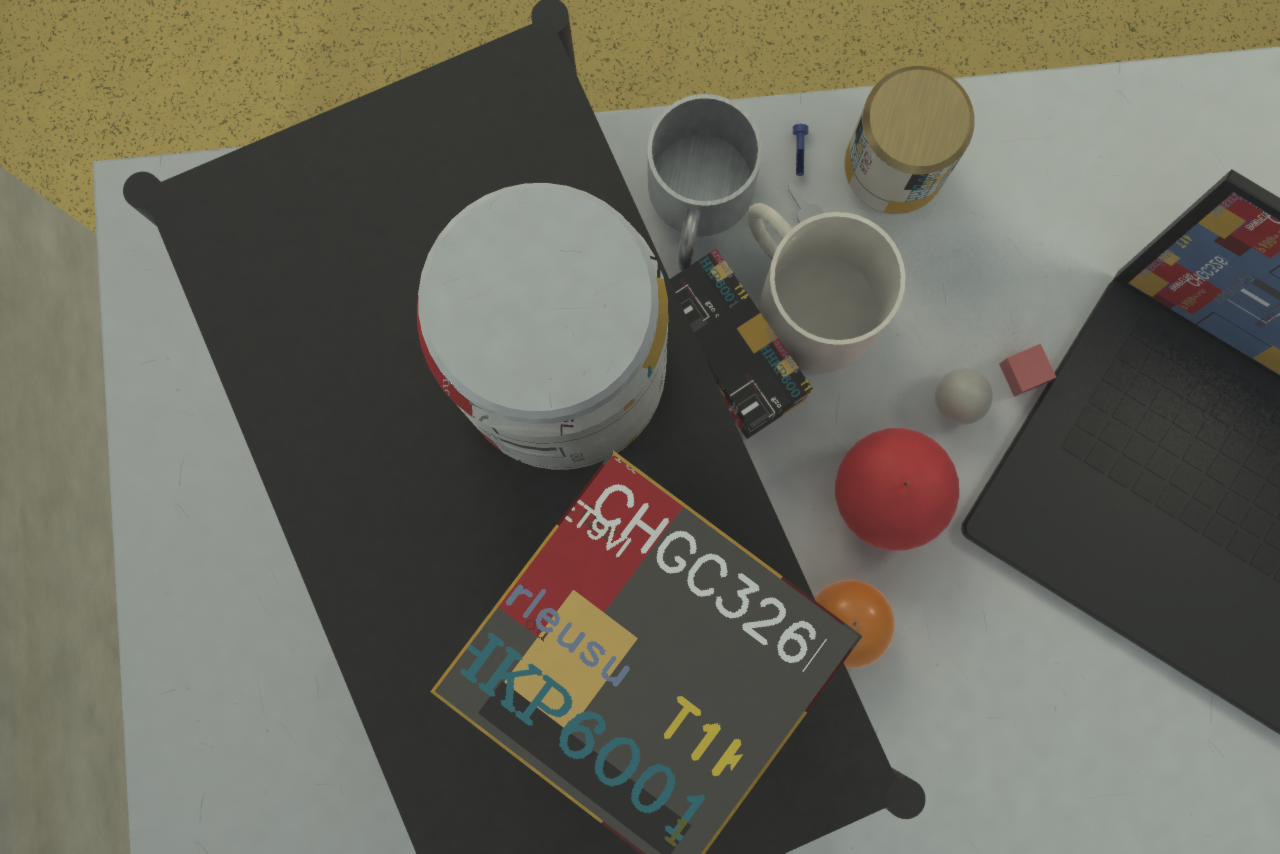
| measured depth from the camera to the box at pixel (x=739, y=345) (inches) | 42 |
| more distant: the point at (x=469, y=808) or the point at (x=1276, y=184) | point at (x=1276, y=184) |
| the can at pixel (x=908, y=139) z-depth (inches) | 41 |
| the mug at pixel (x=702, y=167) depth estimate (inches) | 45 |
